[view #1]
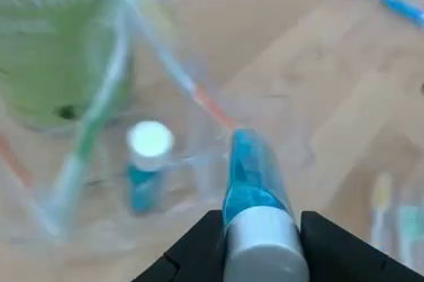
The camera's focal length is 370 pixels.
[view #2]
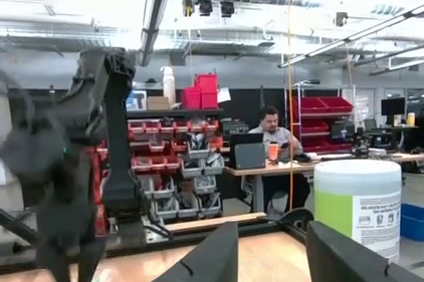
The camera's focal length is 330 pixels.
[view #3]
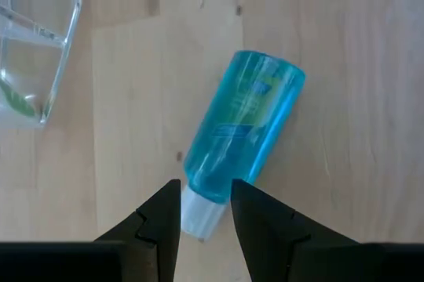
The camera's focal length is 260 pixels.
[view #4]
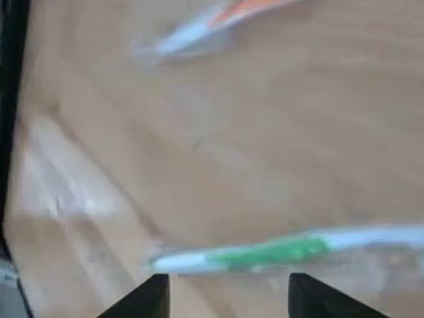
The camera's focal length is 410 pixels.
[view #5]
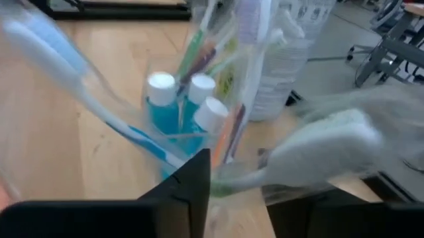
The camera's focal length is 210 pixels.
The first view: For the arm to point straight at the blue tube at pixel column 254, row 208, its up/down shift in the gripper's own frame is 0.9 cm up.
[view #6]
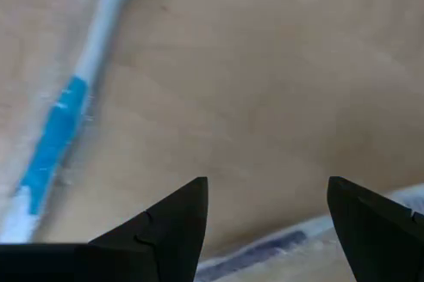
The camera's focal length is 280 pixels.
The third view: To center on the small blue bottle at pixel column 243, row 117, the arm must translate right.
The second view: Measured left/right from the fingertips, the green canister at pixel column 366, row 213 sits 13.3 cm right.
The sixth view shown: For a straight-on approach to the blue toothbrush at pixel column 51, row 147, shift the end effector 9.0 cm left and 1.2 cm up.
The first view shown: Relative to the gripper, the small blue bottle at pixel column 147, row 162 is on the left.
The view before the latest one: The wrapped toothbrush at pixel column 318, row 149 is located 5.5 cm from the end effector's fingertips.
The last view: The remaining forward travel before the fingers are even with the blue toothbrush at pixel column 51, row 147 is 1.2 cm.
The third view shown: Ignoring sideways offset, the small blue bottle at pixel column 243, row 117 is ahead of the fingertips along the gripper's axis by 1.3 cm.
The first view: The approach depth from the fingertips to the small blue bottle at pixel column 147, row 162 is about 8.5 cm.
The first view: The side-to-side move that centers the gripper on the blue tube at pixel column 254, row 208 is 0.3 cm left.
